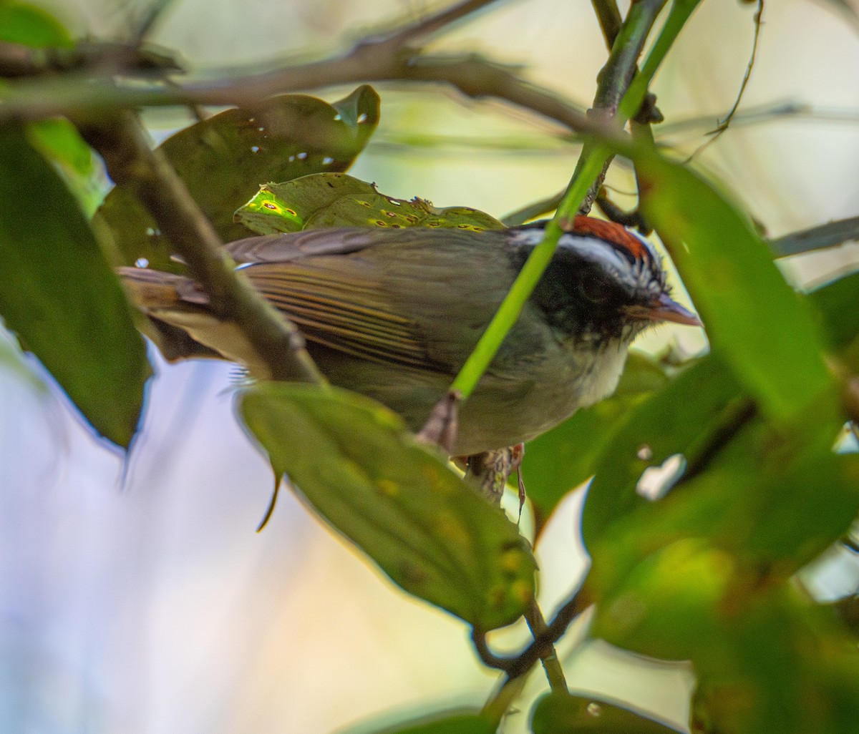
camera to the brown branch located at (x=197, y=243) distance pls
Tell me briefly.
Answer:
I'd say 10.5 inches.
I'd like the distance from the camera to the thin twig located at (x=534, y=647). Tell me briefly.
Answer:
Maybe 10.2 inches.
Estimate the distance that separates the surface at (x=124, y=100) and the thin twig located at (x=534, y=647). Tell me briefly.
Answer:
About 5.0 inches.
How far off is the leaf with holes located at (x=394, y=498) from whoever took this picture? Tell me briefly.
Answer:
Close to 10.0 inches.
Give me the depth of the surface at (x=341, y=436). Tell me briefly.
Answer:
The surface at (x=341, y=436) sits about 9.7 inches away.
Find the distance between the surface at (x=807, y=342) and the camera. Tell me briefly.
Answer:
That's 9.2 inches.
